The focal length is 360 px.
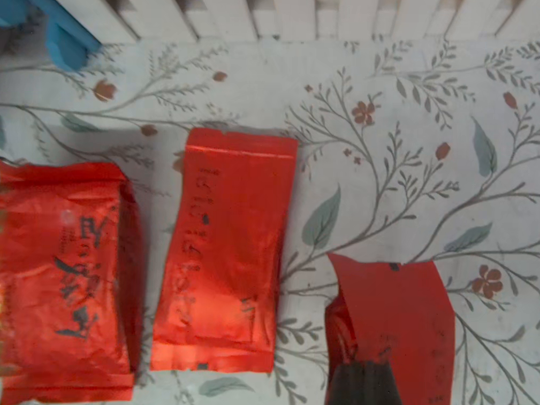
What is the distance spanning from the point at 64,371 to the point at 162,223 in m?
0.067

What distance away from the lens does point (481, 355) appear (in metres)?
0.162

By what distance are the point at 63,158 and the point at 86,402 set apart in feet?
0.352

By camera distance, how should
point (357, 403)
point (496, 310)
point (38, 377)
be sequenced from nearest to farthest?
point (357, 403) → point (496, 310) → point (38, 377)

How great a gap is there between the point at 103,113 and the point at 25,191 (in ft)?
0.172

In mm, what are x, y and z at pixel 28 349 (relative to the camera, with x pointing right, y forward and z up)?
(-94, 180, -56)

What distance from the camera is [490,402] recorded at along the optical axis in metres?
0.159

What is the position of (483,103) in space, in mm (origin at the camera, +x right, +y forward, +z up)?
(119, 178, 52)

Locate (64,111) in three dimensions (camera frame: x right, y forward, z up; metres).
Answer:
(-0.101, 0.215, 0.045)

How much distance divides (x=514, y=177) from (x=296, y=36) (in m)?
0.140

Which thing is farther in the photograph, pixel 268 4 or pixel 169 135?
pixel 169 135

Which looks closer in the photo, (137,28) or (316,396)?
(316,396)

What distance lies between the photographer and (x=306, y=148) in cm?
19.2

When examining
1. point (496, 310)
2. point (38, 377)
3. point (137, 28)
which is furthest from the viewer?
point (137, 28)

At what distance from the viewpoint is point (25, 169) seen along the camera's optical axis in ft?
0.586

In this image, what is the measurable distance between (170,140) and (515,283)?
19.2cm

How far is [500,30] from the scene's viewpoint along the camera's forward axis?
0.571ft

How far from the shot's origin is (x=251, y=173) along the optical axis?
18.5 cm

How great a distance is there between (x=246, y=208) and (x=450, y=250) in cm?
10.5

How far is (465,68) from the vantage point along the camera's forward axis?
0.597ft

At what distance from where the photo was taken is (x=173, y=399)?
186 millimetres

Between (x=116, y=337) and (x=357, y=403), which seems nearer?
(x=357, y=403)

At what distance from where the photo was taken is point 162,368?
0.183 metres
